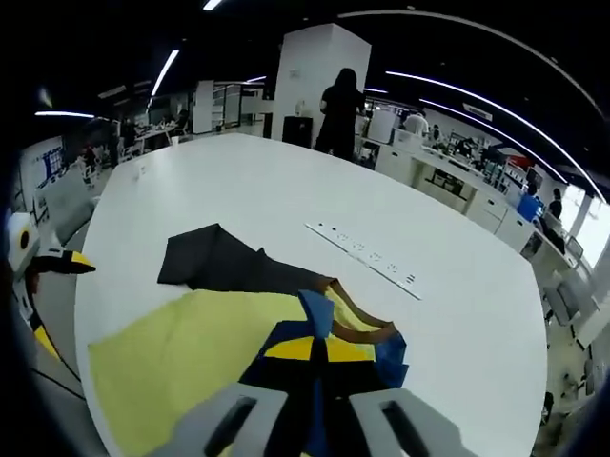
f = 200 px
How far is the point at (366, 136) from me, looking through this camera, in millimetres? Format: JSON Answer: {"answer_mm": 2144}
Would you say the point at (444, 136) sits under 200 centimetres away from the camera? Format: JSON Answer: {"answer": false}
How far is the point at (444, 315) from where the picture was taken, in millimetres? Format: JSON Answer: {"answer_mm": 282}
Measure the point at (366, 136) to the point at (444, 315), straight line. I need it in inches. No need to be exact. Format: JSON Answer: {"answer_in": 94}
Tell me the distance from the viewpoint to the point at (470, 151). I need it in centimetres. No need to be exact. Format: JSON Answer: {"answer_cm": 333}
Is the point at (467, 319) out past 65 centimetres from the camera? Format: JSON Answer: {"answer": false}
